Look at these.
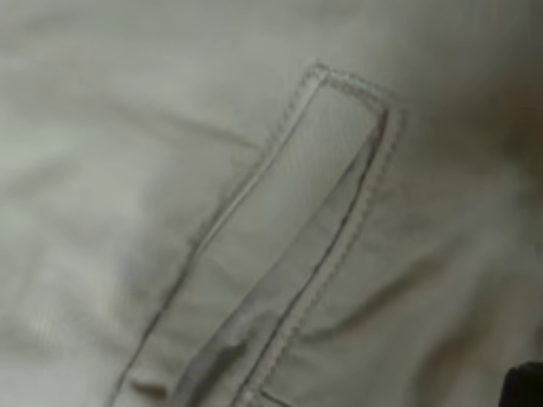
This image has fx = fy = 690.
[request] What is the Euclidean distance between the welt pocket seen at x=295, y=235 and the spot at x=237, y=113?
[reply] ~3.1 cm
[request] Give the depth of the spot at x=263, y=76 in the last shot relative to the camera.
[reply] ~15.4 cm
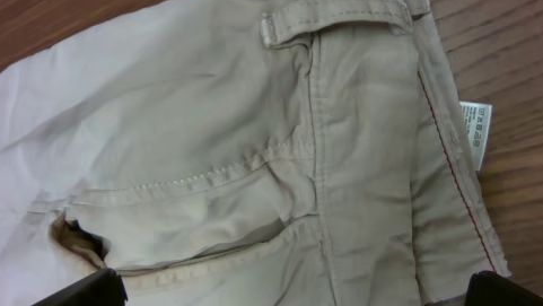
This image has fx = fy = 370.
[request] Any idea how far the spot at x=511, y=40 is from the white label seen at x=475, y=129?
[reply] ~4.9 cm
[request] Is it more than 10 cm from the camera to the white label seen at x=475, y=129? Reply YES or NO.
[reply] YES
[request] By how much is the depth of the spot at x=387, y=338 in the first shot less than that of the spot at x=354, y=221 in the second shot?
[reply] 3.3 cm
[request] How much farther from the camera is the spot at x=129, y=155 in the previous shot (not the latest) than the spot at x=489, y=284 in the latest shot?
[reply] 8.2 cm
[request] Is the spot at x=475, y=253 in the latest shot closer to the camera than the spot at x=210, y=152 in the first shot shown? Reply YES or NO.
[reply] NO
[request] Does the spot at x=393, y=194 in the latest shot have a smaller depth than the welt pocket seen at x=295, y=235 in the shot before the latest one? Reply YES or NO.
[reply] NO
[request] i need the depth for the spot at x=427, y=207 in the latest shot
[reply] ~19.1 cm
